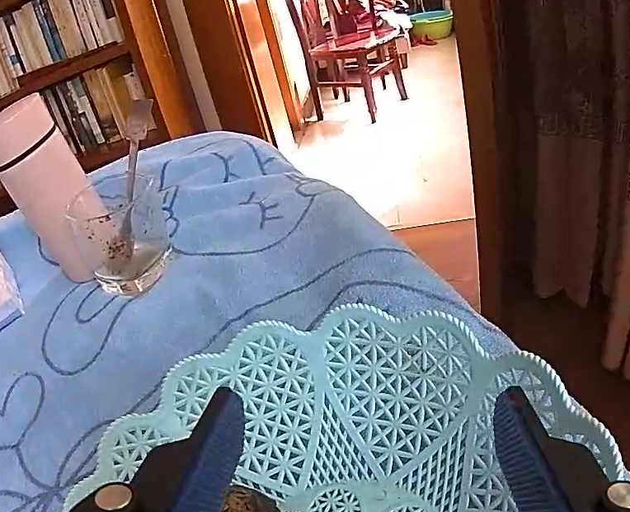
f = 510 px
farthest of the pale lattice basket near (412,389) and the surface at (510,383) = pale lattice basket near (412,389)
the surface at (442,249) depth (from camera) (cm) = 160.4
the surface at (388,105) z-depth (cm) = 278.0
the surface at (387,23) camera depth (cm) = 297.7
